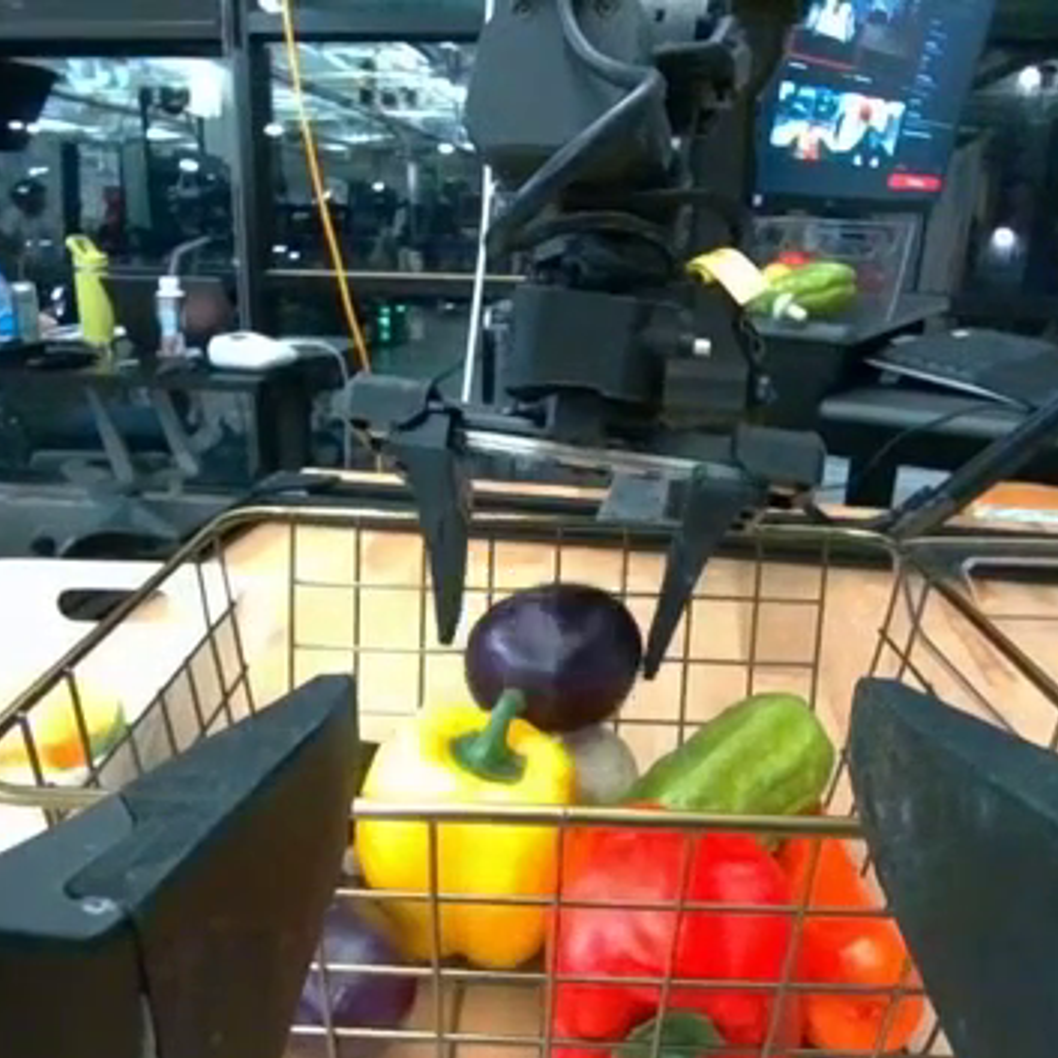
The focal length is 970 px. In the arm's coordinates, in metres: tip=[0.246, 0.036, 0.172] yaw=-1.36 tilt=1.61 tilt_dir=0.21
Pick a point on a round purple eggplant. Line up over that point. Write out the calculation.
Round purple eggplant: at (555, 651)
Spot straight below the gripper: below the image
Offset right in the image ≈ 0.004 m
Offset up in the image ≈ 0.223 m
Image right, in the arm's axes = (cos(yaw), sin(yaw)) = (cos(-1.36), sin(-1.36)) = (0.209, -0.978)
Image up, in the arm's axes = (-sin(yaw), cos(yaw)) = (0.978, 0.209)
Move = offset right × image right + offset up × image up = 0.004 × (0.209, -0.978) + 0.223 × (0.978, 0.209) = (0.219, 0.043) m
New position = tip + move = (0.246, 0.036) + (0.219, 0.043) = (0.465, 0.079) m
Distance to move = √(0.219² + 0.043²) = 0.223 m
Lined up to begin with (within 0.02 m)? 0.223 ≥ 0.02, so no
